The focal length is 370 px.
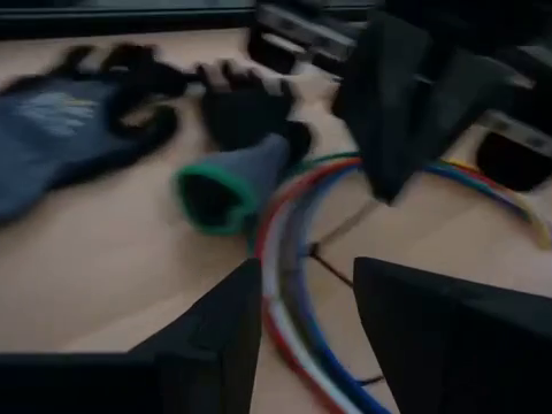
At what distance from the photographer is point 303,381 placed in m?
0.198

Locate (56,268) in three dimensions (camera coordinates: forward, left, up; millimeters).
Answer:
(209, 124, -35)

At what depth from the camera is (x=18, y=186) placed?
22.0 centimetres

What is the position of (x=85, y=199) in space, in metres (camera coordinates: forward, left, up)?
(0.244, 0.125, 0.005)

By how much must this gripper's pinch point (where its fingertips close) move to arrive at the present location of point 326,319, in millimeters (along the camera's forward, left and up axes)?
(116, -20, -48)

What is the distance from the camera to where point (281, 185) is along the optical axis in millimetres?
294

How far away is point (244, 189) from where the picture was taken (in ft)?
0.641

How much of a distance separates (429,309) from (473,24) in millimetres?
173

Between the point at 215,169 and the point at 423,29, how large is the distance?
0.126 m

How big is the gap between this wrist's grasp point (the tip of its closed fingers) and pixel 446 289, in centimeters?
4.6

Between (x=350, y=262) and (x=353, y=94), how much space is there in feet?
0.390

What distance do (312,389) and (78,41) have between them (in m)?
0.377

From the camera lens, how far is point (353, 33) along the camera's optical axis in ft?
0.654

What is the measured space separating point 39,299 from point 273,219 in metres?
0.149

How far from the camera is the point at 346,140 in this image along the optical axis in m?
0.356

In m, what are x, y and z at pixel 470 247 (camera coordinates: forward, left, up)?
(0.296, -0.156, -0.033)

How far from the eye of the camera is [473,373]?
0.054 metres

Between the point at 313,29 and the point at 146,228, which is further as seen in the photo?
the point at 146,228

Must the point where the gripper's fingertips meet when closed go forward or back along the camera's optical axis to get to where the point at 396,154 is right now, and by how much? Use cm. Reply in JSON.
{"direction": "forward", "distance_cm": 3.9}

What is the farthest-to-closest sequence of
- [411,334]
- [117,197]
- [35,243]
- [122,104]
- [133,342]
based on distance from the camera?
[122,104] > [117,197] > [35,243] > [133,342] > [411,334]

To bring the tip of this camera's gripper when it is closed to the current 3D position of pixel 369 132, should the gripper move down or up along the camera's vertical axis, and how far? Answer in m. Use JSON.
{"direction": "up", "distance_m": 0.053}

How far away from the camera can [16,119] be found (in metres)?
0.251

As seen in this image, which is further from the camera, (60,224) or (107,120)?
(107,120)

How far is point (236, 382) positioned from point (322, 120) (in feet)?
1.091

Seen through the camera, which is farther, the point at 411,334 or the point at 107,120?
the point at 107,120

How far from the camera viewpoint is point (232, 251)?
0.797 ft

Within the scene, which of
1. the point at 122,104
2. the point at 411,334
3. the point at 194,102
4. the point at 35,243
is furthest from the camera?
the point at 194,102
